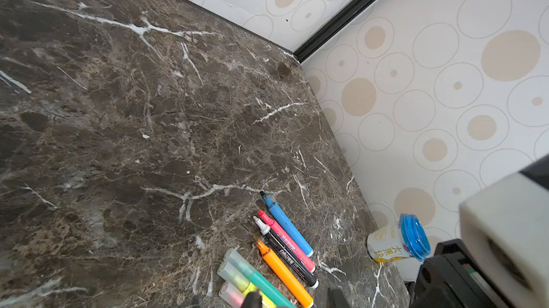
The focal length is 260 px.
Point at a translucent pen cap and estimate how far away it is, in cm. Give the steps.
Location: (233, 258)
Opposite edges: (226, 251), (250, 274)
Size in pixels = √((250 - 226)² + (274 - 251)²) = 33 px
Real size ≈ 3.8 cm
Distance = focal length · real size / size in pixels = 260 · 3.8 / 33 = 29.9 cm
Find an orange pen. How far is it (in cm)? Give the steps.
Location: (272, 259)
Opposite edges: (253, 237), (311, 306)
Size in pixels = √((311 - 253)² + (306 - 237)²) = 90 px
Real size ≈ 12.3 cm
Distance = focal length · real size / size in pixels = 260 · 12.3 / 90 = 35.5 cm
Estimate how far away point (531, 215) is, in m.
0.07
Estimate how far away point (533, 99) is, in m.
0.57
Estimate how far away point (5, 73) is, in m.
0.20
